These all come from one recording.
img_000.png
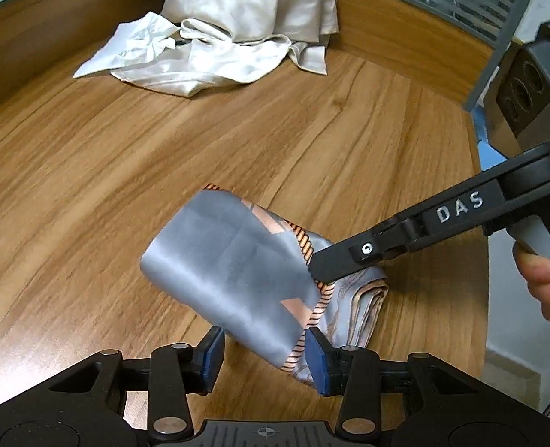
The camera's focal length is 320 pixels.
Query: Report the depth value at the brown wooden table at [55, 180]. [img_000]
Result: About 22.2 centimetres.
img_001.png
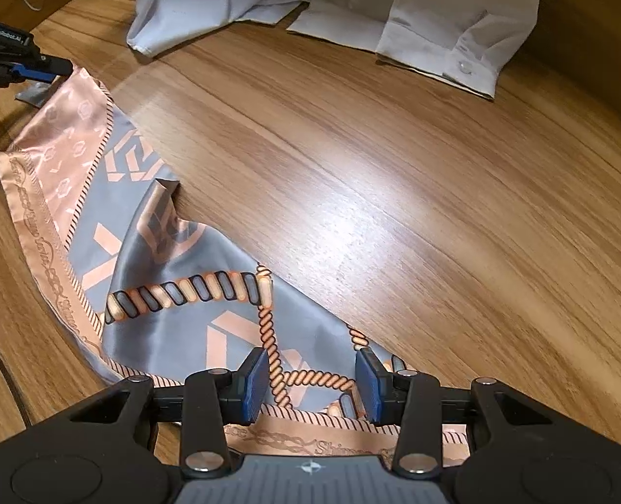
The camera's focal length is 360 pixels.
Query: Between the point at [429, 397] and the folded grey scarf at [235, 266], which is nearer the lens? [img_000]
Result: The closer one is the point at [429, 397].
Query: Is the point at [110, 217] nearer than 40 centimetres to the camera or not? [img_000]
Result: Yes
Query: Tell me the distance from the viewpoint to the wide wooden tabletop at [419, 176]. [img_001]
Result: The depth is 22.0 centimetres.
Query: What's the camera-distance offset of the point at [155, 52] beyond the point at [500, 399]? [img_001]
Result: It's 20.4 centimetres deeper.
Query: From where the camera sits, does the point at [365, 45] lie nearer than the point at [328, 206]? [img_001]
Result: No
